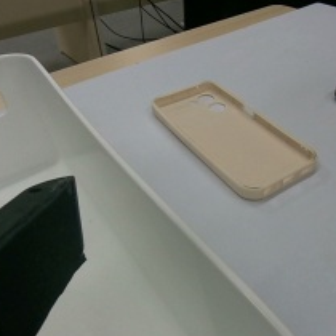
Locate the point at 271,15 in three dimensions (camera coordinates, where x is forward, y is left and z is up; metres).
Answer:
(0.636, -0.196, 0.291)

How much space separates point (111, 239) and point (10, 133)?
118 millimetres

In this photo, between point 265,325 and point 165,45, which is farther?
point 165,45

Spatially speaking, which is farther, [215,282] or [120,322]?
[120,322]

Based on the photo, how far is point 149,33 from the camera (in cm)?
224.5

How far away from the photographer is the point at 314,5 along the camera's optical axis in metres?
0.606

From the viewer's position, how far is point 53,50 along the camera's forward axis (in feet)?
7.354

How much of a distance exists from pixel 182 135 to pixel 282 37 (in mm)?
296

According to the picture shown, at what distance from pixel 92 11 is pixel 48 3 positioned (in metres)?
0.188

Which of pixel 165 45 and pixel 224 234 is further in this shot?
pixel 165 45

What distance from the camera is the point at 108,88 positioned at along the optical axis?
41.2 cm

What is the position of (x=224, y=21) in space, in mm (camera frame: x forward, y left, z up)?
(628, -105, 270)

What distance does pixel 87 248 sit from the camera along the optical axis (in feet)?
0.791

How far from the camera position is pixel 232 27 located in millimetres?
596

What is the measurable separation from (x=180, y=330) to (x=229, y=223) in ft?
0.275

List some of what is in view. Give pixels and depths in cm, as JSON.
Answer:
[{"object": "beige phone case", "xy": [234, 139], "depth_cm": 31.7}]

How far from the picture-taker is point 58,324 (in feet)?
0.669

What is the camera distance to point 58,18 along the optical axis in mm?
1607
